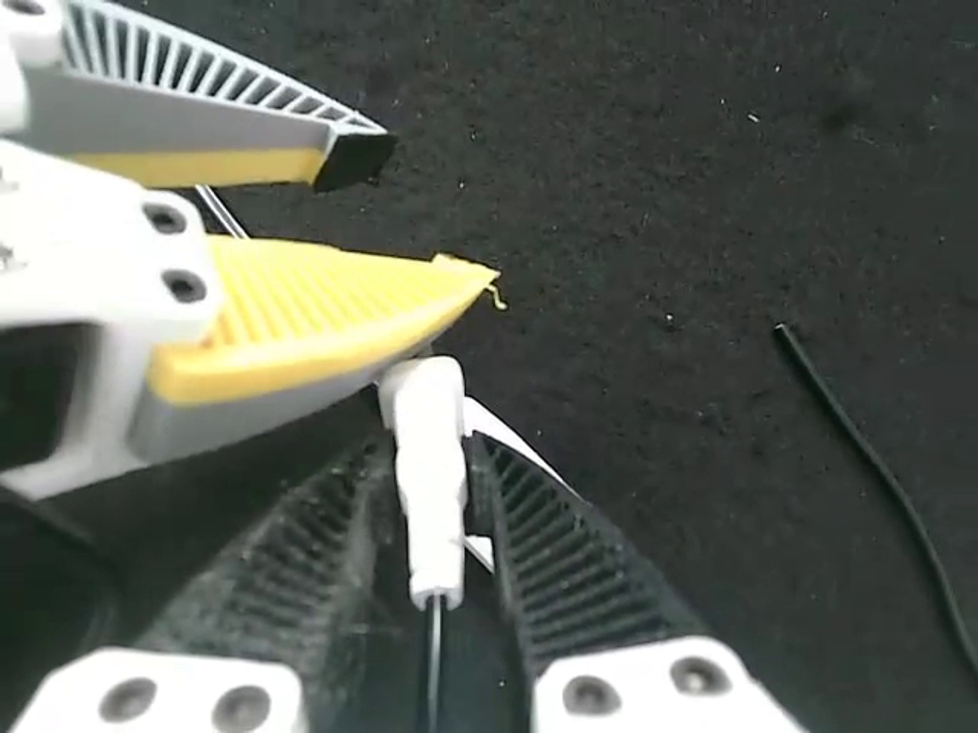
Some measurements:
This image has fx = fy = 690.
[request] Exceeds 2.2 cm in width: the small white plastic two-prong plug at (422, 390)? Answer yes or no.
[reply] No.
